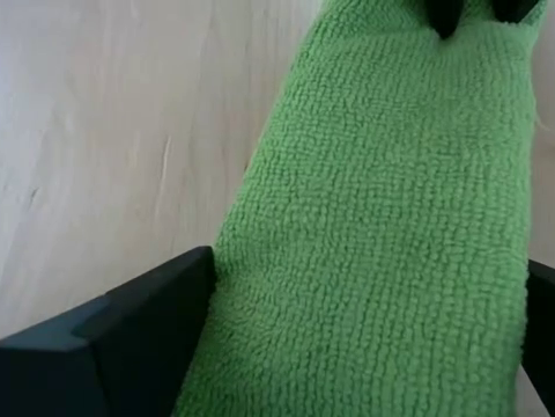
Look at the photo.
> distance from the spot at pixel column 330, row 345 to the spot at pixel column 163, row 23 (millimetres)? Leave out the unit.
115
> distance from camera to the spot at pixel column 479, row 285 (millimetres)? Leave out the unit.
80
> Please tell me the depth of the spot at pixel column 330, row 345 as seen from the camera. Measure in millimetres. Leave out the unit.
85
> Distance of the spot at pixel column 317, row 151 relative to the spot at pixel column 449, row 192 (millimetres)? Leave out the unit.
36
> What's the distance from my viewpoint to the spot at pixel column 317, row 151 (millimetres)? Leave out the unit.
103
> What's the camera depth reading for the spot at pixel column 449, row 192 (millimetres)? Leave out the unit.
90
